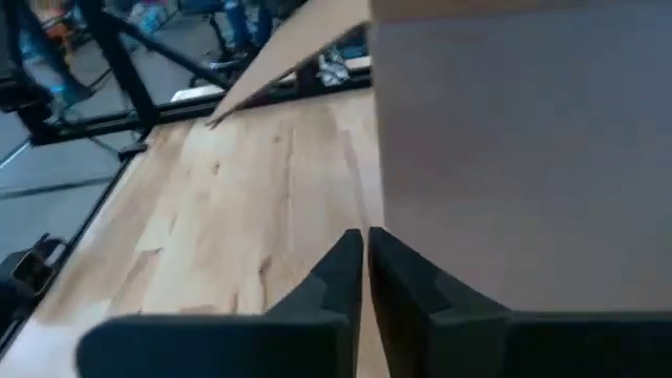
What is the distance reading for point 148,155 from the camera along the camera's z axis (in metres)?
0.67

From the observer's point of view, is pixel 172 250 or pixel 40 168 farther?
pixel 40 168

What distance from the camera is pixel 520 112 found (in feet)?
0.57

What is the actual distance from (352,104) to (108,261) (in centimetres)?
50.2

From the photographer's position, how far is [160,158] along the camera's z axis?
2.148ft

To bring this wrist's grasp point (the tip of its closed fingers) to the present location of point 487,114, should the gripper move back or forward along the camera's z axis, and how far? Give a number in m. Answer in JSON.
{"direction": "forward", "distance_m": 0.069}

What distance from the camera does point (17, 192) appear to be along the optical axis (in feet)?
7.06

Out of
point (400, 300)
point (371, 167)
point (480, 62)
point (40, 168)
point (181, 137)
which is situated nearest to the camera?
point (400, 300)

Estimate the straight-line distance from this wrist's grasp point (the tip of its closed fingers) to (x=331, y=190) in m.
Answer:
0.39

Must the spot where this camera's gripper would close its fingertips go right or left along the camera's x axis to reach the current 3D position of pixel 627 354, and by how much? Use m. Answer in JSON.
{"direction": "right", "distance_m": 0.020}

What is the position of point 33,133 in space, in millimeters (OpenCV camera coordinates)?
(-674, -126, 751)

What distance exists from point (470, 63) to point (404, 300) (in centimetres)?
13.7

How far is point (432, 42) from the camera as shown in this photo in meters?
0.16

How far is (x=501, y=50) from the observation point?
0.16m

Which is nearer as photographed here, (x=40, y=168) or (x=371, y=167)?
(x=371, y=167)

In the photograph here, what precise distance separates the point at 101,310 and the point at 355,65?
669 mm

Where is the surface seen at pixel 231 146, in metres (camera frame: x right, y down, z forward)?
(-0.199, -0.084, 0.650)

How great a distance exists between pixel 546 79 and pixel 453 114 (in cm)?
4.5

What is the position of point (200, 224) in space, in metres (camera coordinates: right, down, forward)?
(-0.194, 0.048, 0.486)

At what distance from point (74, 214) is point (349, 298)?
647mm

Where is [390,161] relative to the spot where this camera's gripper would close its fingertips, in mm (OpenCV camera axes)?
(23, -37, 100)

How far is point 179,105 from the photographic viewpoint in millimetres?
797

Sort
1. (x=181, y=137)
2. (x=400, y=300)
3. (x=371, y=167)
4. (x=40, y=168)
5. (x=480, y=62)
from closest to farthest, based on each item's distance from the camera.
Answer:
(x=400, y=300), (x=480, y=62), (x=371, y=167), (x=181, y=137), (x=40, y=168)

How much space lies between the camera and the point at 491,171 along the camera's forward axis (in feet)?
0.65

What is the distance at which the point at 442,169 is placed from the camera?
0.20 m

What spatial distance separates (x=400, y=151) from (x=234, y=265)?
0.933ft

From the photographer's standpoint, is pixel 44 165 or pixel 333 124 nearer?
pixel 333 124
